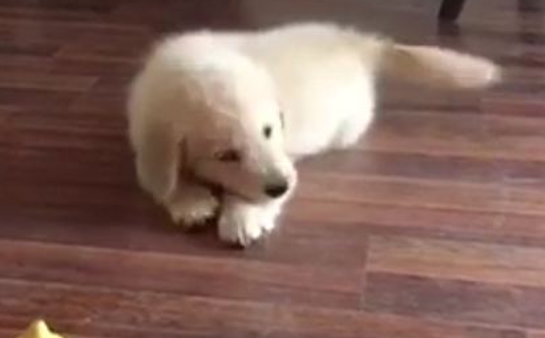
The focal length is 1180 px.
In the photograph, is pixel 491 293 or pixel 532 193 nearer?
pixel 491 293

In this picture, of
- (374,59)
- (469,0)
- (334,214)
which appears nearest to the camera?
(334,214)

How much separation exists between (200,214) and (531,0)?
1706 millimetres

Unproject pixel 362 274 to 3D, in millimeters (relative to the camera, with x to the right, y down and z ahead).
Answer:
(101, 119, 1334)

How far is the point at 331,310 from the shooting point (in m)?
1.24

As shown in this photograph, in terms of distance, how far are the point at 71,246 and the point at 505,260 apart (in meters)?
0.51

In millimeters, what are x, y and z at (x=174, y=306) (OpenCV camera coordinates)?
(-103, 145, 1238)

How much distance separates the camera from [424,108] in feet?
6.46

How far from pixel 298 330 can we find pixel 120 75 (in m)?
1.04

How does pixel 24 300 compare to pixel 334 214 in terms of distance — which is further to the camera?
pixel 334 214

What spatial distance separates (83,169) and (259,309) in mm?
499

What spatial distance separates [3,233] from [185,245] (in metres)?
0.22

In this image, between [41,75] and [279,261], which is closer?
[279,261]

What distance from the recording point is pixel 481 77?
6.80 ft

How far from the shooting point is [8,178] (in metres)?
1.59

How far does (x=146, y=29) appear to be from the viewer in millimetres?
2484

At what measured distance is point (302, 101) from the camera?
161 centimetres

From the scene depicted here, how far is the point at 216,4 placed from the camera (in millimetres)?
2748

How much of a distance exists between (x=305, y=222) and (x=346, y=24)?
1179 mm

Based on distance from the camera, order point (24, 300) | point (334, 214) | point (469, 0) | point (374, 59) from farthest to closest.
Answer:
point (469, 0) → point (374, 59) → point (334, 214) → point (24, 300)

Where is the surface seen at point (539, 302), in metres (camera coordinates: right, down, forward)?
(0.29, 0.14, 1.28)

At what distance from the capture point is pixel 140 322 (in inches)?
47.2

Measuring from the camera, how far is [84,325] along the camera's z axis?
3.91 feet
